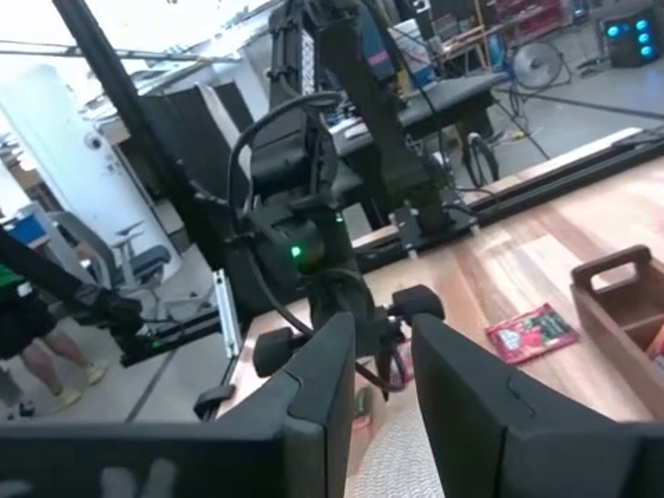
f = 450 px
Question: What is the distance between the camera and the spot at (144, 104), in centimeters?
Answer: Estimated at 68.2 centimeters.

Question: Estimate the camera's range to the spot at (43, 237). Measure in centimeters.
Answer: Its depth is about 348.9 centimeters.

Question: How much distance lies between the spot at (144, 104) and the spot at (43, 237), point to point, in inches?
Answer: I get 134.6 inches.

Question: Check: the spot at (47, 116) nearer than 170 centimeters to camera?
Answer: no

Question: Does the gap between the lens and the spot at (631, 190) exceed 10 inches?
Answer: yes

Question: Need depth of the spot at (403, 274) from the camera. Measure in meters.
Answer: Its depth is about 0.704 meters.

